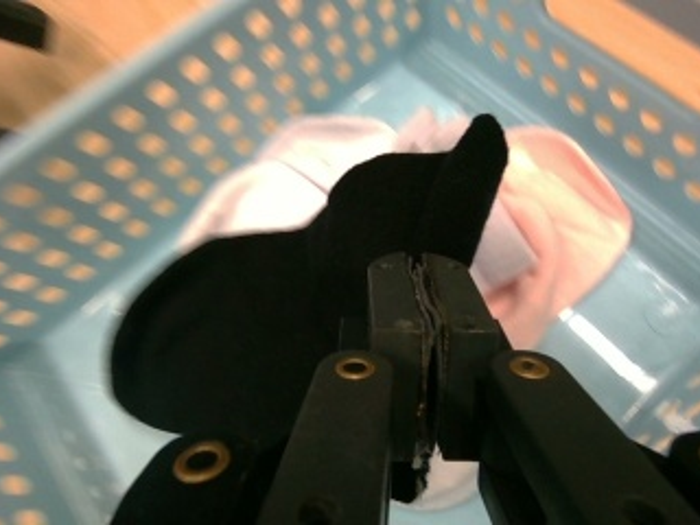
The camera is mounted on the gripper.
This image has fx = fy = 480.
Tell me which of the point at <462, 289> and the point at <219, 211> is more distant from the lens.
The point at <219, 211>
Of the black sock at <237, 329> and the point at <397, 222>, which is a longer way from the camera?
The black sock at <237, 329>
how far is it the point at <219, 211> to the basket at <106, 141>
~5 cm
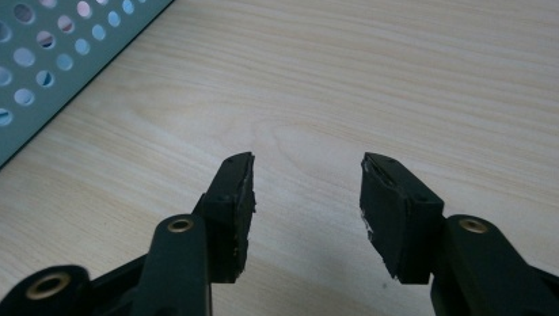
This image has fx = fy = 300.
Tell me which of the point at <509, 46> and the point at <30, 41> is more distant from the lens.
The point at <509, 46>
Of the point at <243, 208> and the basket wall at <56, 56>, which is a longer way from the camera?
The basket wall at <56, 56>
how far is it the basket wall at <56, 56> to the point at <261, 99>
~12 cm
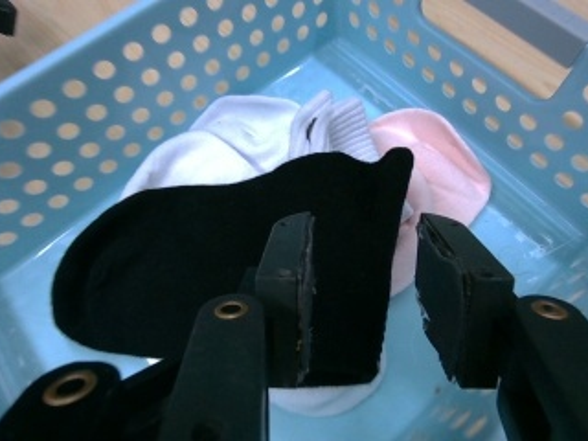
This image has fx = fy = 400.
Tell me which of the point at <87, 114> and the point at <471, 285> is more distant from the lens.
The point at <87, 114>
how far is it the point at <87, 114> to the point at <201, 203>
~7 cm
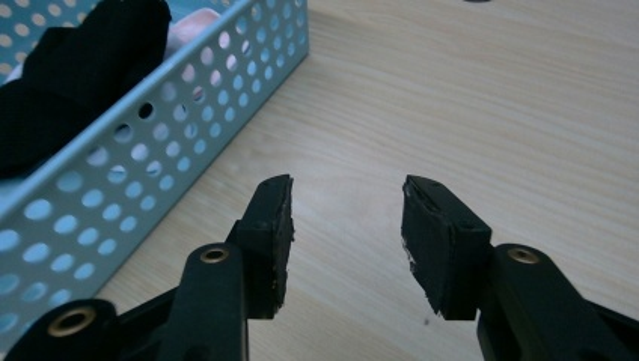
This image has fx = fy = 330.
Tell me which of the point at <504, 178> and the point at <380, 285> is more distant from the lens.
The point at <504, 178>
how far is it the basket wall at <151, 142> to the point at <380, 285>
~14 cm
